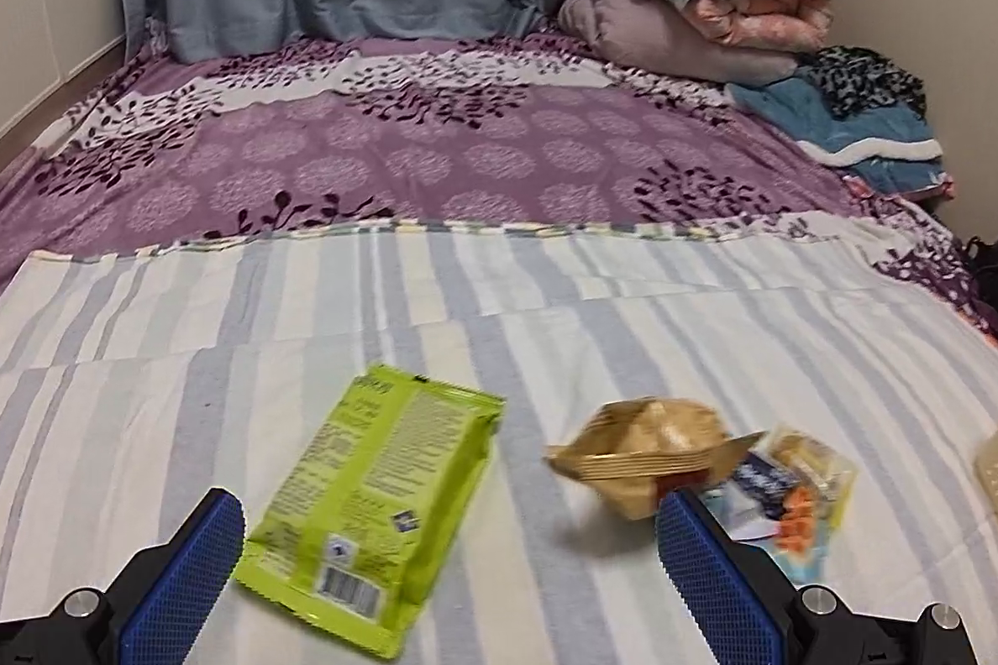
object width the green seaweed snack packet located at [350, 543]: 8cm
the green seaweed snack packet located at [350, 543] distance from lens: 19cm
